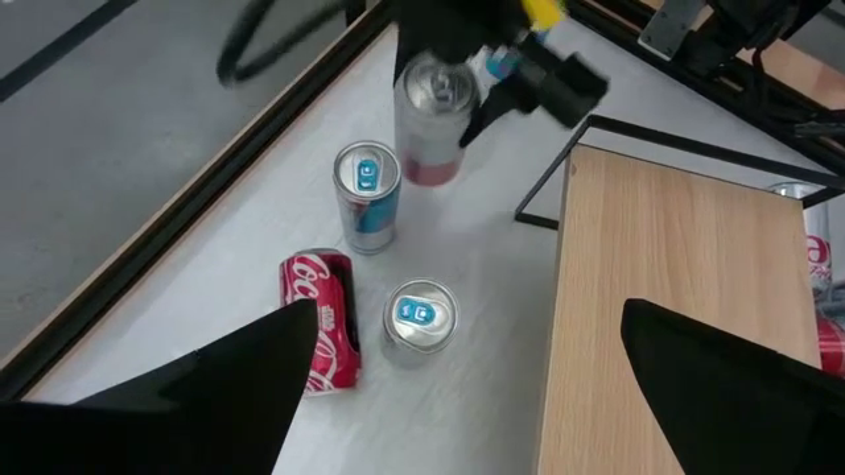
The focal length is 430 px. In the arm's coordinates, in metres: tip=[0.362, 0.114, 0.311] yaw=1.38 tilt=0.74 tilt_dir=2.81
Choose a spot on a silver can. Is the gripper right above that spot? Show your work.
Silver can: at (367, 176)
Spot straight below the gripper: (395, 388)
Offset right in the image ≈ -0.033 m
Offset up in the image ≈ 0.144 m
Image right, in the arm's axes = (cos(yaw), sin(yaw)) = (cos(1.38), sin(1.38)) = (0.190, 0.982)
Image up, in the arm's axes = (-sin(yaw), cos(yaw)) = (-0.982, 0.190)
Move = offset right · image right + offset up · image up = -0.033 · (0.190, 0.982) + 0.144 · (-0.982, 0.190) = (-0.148, -0.005) m
New position = tip + move = (0.362, 0.114) + (-0.148, -0.005) = (0.214, 0.109) m
Length of the move = √((-0.148)² + (-0.005)²) = 0.148 m
Lined up (within 0.02 m)? 0.148 ≥ 0.02, so no
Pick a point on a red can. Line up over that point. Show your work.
Red can: at (314, 272)
Spot straight below the gripper: (395, 388)
Offset right in the image ≈ -0.074 m
Offset up in the image ≈ 0.089 m
Image right, in the arm's axes = (cos(yaw), sin(yaw)) = (cos(1.38), sin(1.38)) = (0.190, 0.982)
Image up, in the arm's axes = (-sin(yaw), cos(yaw)) = (-0.982, 0.190)
Move = offset right · image right + offset up · image up = -0.074 · (0.190, 0.982) + 0.089 · (-0.982, 0.190) = (-0.101, -0.056) m
New position = tip + move = (0.362, 0.114) + (-0.101, -0.056) = (0.261, 0.058) m
Length of the move = √((-0.101)² + (-0.056)²) = 0.115 m
Lined up already (within 0.02 m)? 0.115 ≥ 0.02, so no
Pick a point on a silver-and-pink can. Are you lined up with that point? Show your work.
Silver-and-pink can: at (796, 190)
Spot straight below the gripper: (395, 388)
Offset right in the image ≈ 0.315 m
Offset up in the image ≈ 0.145 m
Image right, in the arm's axes = (cos(yaw), sin(yaw)) = (cos(1.38), sin(1.38)) = (0.190, 0.982)
Image up, in the arm's axes = (-sin(yaw), cos(yaw)) = (-0.982, 0.190)
Move = offset right · image right + offset up · image up = 0.315 · (0.190, 0.982) + 0.145 · (-0.982, 0.190) = (-0.083, 0.337) m
New position = tip + move = (0.362, 0.114) + (-0.083, 0.337) = (0.279, 0.451) m
Length of the move = √((-0.083)² + 0.337²) = 0.347 m
Lined up (within 0.02 m)? 0.347 ≥ 0.02, so no
